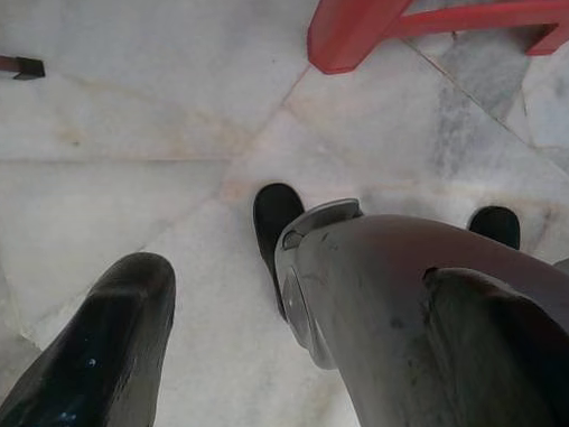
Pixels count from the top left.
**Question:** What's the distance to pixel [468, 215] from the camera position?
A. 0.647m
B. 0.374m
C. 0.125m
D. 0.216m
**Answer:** A.

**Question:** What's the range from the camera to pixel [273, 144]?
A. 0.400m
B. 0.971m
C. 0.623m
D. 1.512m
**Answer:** C.

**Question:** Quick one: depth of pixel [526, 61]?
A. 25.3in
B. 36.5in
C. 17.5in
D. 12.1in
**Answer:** A.

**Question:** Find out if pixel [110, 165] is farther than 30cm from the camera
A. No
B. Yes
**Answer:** B.

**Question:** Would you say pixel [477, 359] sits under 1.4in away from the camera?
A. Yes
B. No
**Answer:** B.

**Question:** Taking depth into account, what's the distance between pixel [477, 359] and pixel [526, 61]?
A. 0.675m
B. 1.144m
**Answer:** A.

